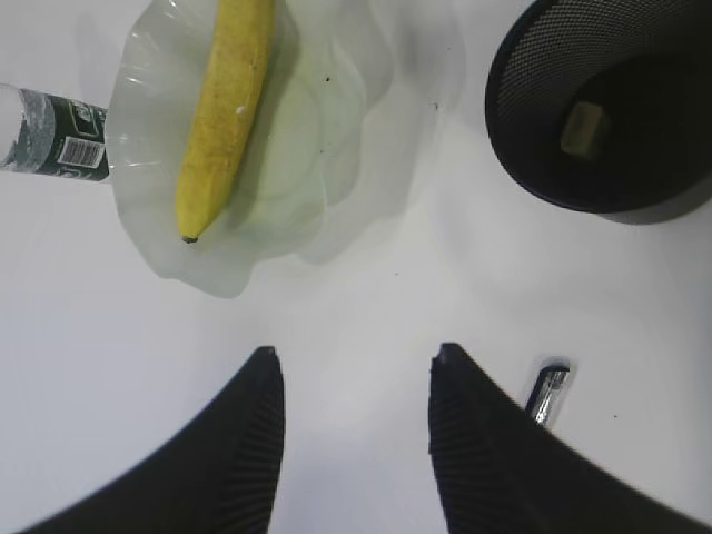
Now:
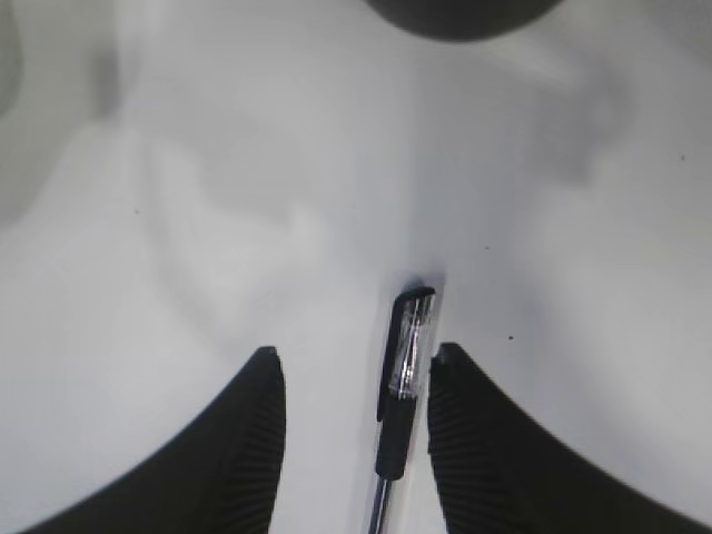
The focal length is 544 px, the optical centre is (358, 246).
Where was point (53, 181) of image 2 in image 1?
[349, 249]
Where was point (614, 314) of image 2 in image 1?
[681, 422]
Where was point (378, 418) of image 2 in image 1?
hidden
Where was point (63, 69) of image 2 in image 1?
[374, 191]
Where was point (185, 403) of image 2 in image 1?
[385, 400]
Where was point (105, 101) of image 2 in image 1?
[392, 213]
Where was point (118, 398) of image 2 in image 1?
[346, 386]
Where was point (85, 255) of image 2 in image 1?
[353, 294]
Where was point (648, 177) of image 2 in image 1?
out of view
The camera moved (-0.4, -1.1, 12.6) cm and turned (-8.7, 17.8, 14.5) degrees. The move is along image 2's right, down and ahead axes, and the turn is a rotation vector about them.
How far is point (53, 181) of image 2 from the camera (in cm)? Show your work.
In image 1: (349, 249)
Lens distortion: small
Corrected for the turn = (349, 249) rotated by (8.7, -17.8, -14.5) degrees = (164, 189)
Parallax in x = 164 - 53 = 111 px
Pixels from centre = 164 - 358 = -194 px
Depth = (focal length × move right - pixels from centre × move ahead) / parallax = (544 × (-0.4) - (-194) × 12.6) / 111 = (-217.6 - (-2444.4)) / 111 = 2226.8 / 111 = 20.1 cm
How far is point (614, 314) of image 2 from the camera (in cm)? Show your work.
In image 1: (681, 422)
Lens distortion: small
Corrected for the turn = (681, 422) rotated by (8.7, -17.8, -14.5) degrees = (497, 265)
Parallax in x = 497 - 614 = -117 px
Pixels from centre = 497 - 358 = 139 px
Depth = (focal length × move right - pixels from centre × move ahead) / parallax = (544 × (-0.4) - 139 × 12.6) / (-117) = (-217.6 - 1751.4) / (-117) = -1969 / (-117) = 16.8 cm
